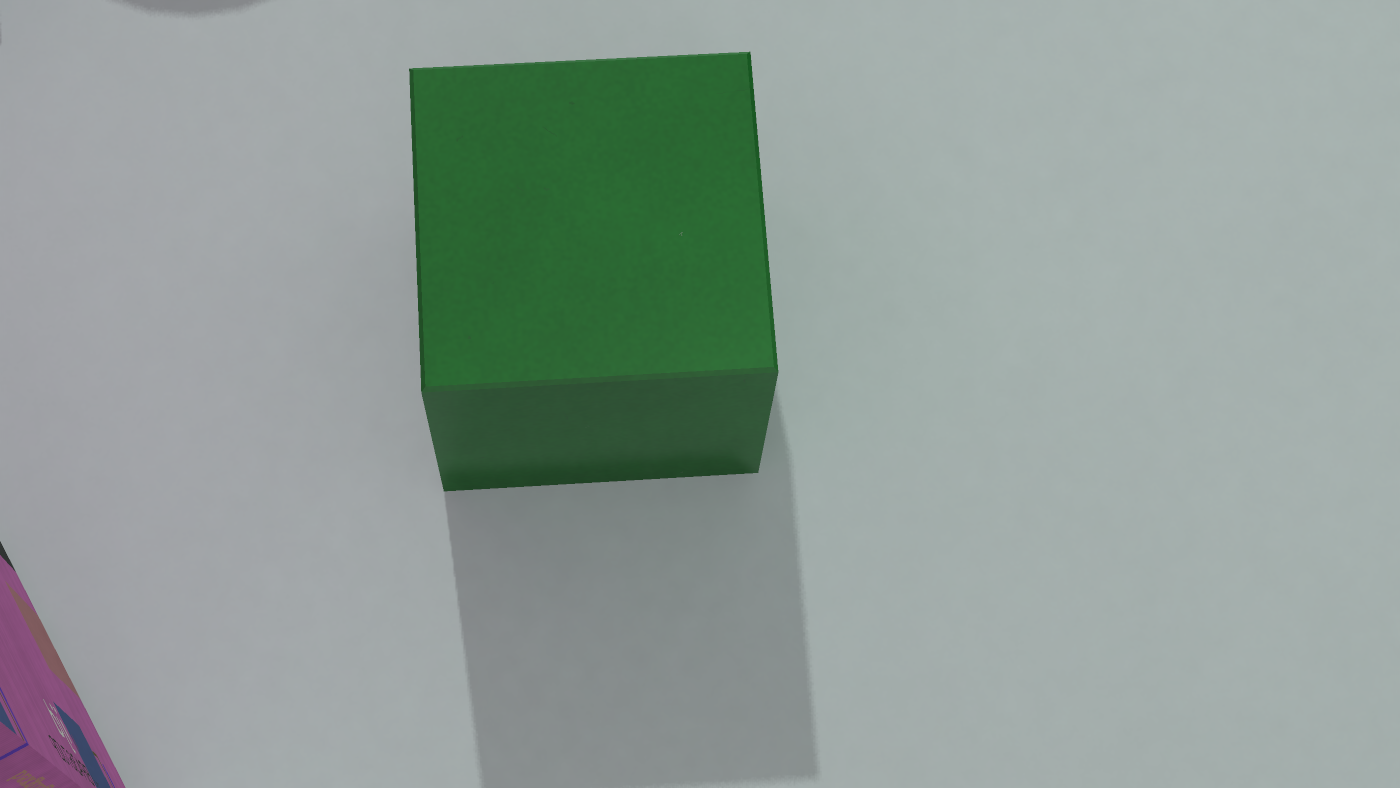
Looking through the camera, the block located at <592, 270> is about 11.2 inches away.
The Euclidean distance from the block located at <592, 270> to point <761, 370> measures 0.9 inches.
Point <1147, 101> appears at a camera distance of 13.3 inches.
